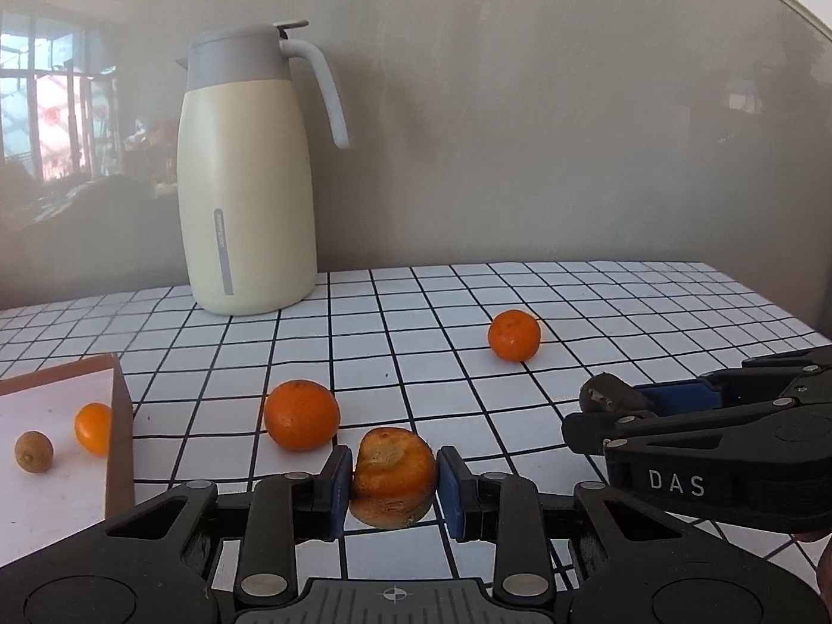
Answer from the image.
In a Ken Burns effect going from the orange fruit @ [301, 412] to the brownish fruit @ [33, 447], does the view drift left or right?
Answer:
Left.
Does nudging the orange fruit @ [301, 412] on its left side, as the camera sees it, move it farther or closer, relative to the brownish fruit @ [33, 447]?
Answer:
Farther.
